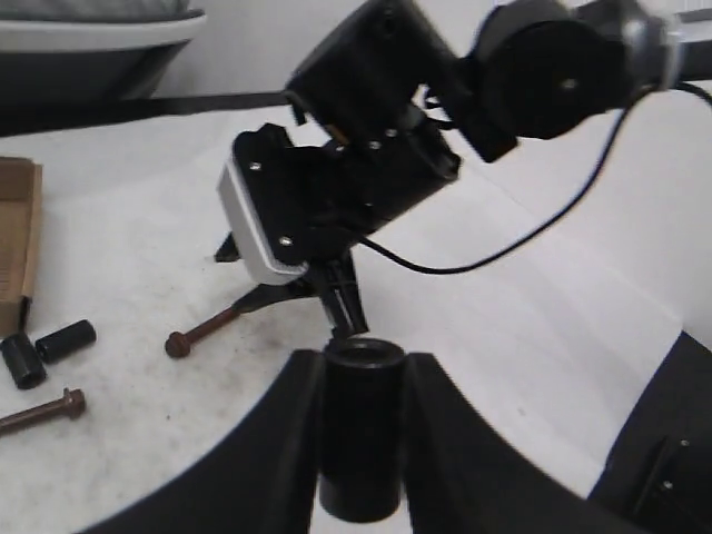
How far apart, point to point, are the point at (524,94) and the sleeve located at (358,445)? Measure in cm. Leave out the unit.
20.5

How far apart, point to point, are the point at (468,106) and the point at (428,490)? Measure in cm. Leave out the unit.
22.2

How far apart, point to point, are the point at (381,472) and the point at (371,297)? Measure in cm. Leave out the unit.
39.3

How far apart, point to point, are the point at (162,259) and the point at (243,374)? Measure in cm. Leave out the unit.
11.8

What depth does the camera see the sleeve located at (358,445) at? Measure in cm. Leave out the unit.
10.6

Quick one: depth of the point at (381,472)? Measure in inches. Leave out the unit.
4.2

